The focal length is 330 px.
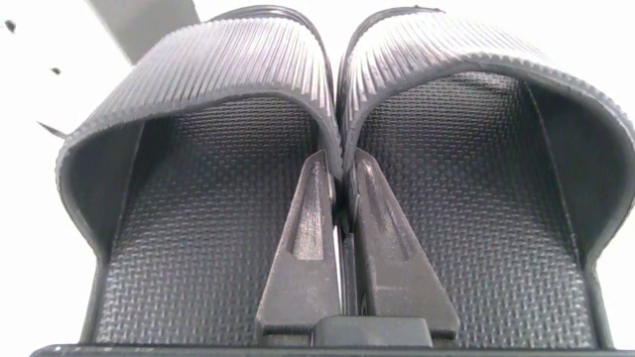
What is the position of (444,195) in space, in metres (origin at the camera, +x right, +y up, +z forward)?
(0.061, -0.009, 0.153)

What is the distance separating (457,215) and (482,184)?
0.021 m

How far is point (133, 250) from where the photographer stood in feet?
0.486

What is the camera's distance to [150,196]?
0.157m

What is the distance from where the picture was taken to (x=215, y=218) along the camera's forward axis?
0.499ft

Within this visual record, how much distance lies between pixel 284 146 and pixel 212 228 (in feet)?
0.174

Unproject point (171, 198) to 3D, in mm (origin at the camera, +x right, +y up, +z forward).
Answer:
(-70, -10, 157)

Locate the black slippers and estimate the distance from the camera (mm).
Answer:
(213,248), 147 mm

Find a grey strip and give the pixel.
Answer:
[148, 15]

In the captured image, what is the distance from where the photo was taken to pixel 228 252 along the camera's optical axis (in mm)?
146

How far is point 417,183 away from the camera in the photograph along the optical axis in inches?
6.10

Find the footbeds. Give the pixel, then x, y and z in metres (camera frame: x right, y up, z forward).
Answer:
[476,228], at (0.072, -0.023, 0.144)

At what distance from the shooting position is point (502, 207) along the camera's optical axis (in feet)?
0.488

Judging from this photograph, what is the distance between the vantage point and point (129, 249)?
149mm

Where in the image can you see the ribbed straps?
(228, 69)

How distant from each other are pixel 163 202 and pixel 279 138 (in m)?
0.065

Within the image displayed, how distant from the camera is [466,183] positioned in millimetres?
155

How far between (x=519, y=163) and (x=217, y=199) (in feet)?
0.488
